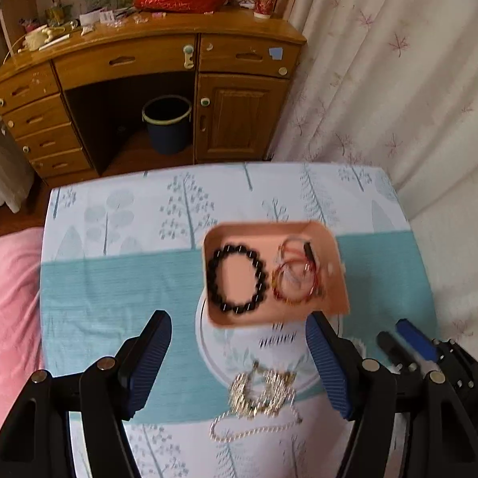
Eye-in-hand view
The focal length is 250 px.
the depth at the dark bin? approximately 96.7 cm
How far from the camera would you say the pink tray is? approximately 30.6 cm
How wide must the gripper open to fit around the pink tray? approximately 18.2 cm
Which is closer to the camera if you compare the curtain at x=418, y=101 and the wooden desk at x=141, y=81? the curtain
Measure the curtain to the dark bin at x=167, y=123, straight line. approximately 96.9 cm
